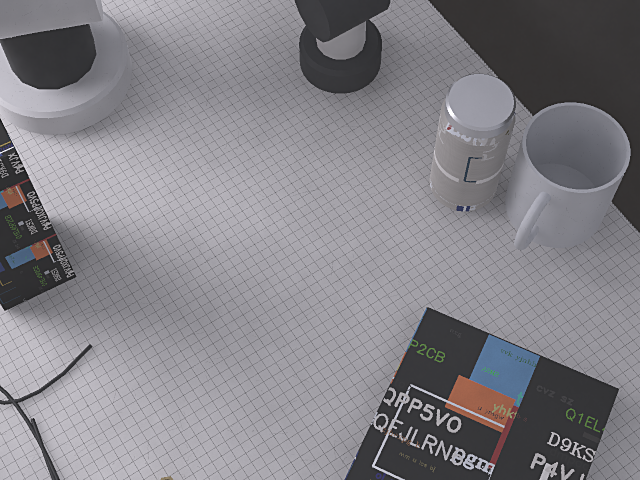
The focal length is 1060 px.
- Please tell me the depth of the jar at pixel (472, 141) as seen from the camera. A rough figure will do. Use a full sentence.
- The depth of the jar at pixel (472, 141) is 85 cm.
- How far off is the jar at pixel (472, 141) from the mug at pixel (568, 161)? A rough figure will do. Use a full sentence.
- As the crow flies, the mug at pixel (568, 161) to the jar at pixel (472, 141) is 15 cm.
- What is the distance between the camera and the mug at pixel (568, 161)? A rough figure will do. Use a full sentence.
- The range from the camera to the mug at pixel (568, 161) is 97 cm.
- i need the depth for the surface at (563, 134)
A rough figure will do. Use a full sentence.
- The distance between the camera and the surface at (563, 134) comes out to 93 cm.
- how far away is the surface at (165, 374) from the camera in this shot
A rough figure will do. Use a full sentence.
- Looking through the camera, the surface at (165, 374) is about 88 cm away.
